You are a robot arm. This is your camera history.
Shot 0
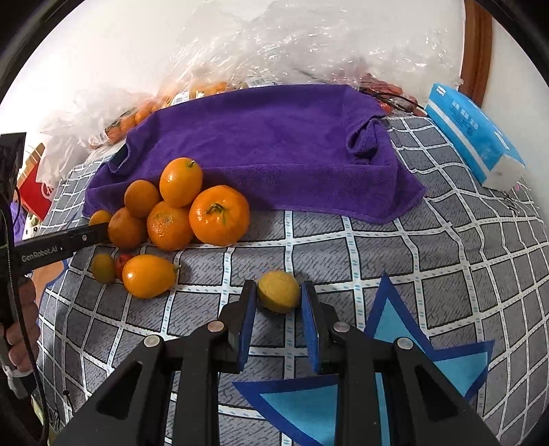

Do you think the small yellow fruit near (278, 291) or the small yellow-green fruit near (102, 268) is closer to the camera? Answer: The small yellow fruit
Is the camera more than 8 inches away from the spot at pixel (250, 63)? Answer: Yes
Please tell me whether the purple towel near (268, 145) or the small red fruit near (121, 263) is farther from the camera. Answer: The purple towel
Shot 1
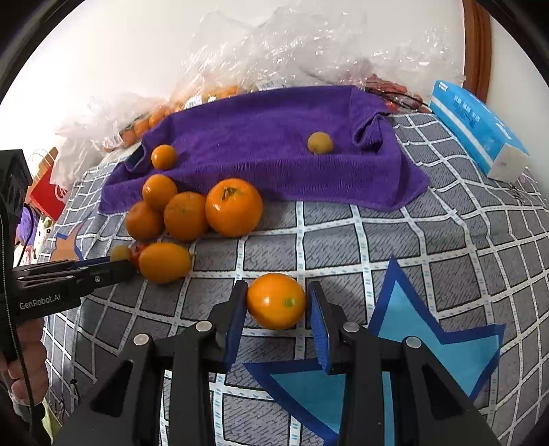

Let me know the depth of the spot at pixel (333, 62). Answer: 9.2 inches
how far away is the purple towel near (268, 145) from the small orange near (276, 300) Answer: 7.4 inches
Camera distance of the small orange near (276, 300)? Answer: 3.7 inches
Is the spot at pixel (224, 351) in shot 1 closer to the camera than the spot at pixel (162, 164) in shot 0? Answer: Yes
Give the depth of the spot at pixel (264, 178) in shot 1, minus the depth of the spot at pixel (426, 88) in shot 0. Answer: -4.1 inches
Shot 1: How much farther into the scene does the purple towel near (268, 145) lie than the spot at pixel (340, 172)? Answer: 3.2 inches
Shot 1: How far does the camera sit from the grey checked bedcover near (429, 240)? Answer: 4.7 inches
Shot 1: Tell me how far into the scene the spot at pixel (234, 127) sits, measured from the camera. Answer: 10.8 inches
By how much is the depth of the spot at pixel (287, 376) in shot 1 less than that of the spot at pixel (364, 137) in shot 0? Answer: 2.8 inches
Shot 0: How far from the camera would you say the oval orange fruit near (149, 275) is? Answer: 4.8 inches
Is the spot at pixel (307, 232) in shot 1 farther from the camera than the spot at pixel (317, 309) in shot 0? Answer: Yes
